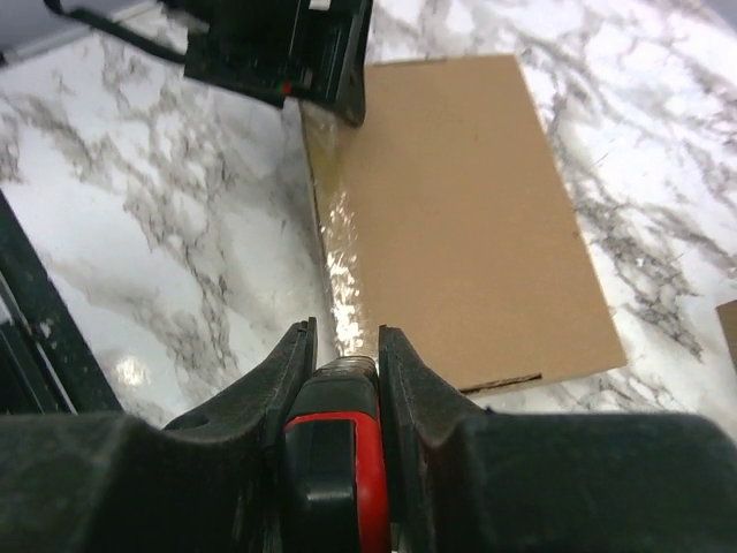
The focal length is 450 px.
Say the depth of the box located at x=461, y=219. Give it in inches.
~12.3 inches
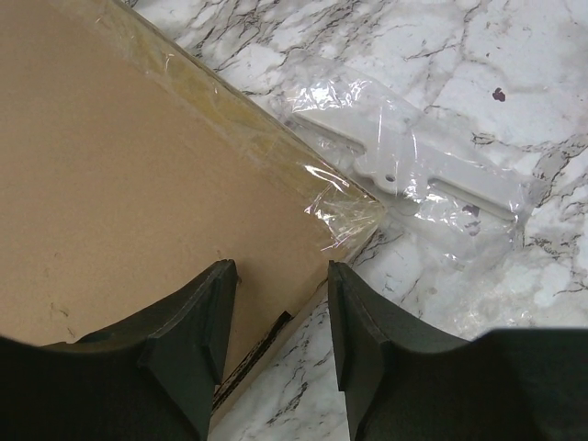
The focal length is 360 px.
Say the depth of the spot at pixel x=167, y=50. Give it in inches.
~7.3 inches
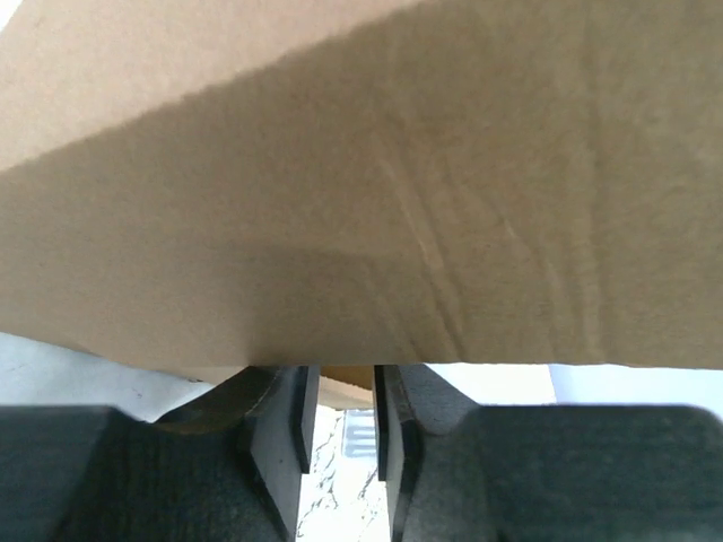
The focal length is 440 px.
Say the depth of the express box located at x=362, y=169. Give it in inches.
~2.1 inches
